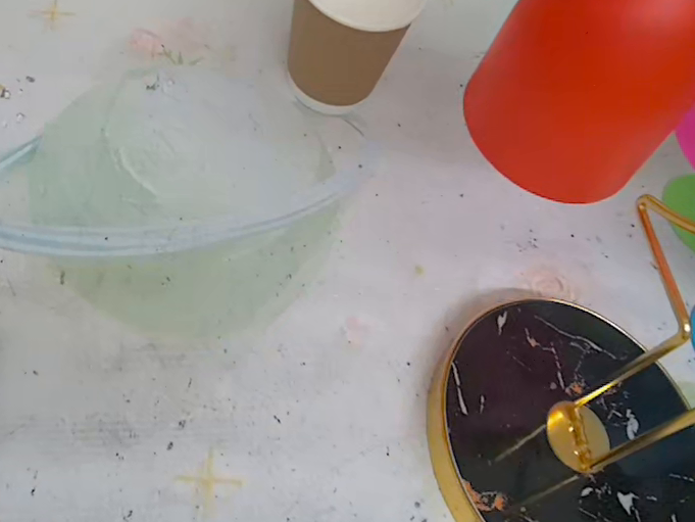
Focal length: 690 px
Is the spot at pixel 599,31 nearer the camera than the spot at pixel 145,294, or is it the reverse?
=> The spot at pixel 599,31
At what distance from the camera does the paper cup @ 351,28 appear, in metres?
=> Approximately 0.406 m
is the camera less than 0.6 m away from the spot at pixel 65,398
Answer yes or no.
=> Yes
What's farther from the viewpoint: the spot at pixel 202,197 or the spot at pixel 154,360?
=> The spot at pixel 202,197
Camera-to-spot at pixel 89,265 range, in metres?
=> Approximately 0.384 m
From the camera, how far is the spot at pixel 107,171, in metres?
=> Approximately 0.416 m
